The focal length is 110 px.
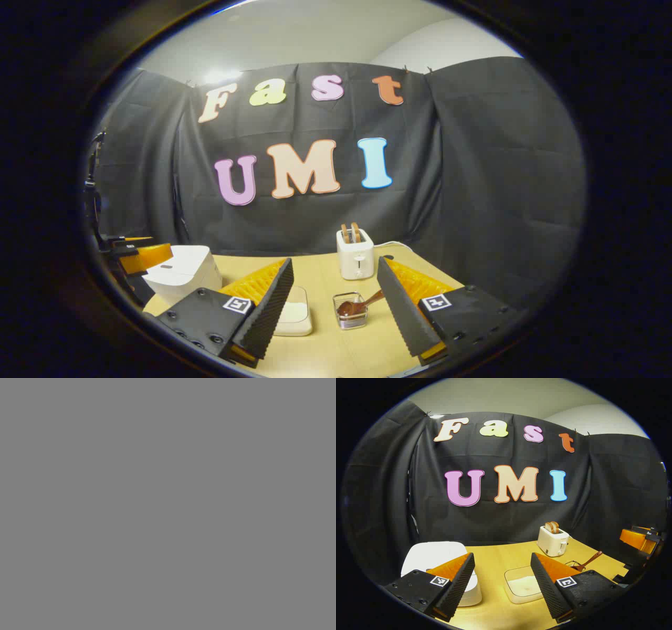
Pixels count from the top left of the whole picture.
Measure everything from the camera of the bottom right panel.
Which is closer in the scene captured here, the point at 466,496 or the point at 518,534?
the point at 466,496

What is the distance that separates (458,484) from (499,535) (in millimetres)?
522

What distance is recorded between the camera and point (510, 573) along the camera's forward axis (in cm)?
43.5

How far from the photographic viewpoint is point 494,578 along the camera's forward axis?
1.327ft

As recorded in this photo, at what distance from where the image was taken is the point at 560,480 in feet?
2.483

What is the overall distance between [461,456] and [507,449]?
336 mm

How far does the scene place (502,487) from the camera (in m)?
0.758

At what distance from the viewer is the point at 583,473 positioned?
2.288 ft

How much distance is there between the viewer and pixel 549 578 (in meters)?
0.073

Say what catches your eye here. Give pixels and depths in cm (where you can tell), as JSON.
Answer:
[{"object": "wooden spoon", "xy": [593, 557]}, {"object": "white toaster", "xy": [553, 540], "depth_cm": 51.7}, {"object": "wire chopstick holder", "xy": [573, 562]}, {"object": "white rice cooker", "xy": [434, 556], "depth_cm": 34.5}, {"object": "yellow table", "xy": [497, 556], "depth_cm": 59.8}]

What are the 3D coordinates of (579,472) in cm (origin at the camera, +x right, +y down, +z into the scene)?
(59.9, -29.0, 71.4)

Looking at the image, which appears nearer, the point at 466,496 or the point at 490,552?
the point at 490,552

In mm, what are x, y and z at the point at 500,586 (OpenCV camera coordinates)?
(-13, 392, 345)

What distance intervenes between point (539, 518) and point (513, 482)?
0.370 metres

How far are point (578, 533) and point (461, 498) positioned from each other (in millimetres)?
957

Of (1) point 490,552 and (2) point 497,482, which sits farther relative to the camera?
(2) point 497,482

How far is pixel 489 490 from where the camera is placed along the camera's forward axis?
763 mm

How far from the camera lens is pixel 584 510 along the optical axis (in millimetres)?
717
